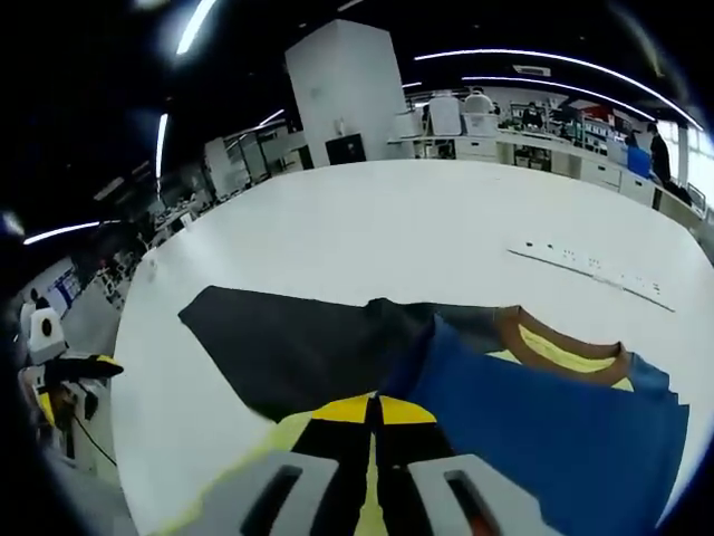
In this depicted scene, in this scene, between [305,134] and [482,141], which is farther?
[305,134]

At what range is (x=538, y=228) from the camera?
0.30 m

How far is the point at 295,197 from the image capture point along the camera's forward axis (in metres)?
0.72

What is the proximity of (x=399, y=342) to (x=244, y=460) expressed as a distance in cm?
16.2

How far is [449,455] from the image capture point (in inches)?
2.39

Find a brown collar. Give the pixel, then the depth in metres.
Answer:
[557,337], 0.151 metres

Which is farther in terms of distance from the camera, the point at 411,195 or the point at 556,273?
the point at 411,195

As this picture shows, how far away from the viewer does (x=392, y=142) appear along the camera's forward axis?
7.117 ft

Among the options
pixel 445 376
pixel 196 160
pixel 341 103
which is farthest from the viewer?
pixel 196 160

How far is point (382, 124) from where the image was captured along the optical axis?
2.30 m

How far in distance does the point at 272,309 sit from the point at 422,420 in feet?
0.74

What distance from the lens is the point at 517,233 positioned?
0.967 feet

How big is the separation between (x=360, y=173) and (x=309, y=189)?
0.20 m

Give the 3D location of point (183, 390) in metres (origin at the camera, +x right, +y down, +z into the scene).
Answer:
(-0.207, 0.117, 0.182)

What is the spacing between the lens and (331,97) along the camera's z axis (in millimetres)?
2037

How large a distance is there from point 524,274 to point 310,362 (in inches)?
9.63

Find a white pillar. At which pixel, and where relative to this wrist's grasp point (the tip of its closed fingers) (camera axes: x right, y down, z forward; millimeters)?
(346,95), offset (-269, -2199, 1876)

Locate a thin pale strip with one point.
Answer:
(606, 281)

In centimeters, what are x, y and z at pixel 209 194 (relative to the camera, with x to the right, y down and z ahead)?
(-366.1, -207.9, 417.6)

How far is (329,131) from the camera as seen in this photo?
232.4 centimetres
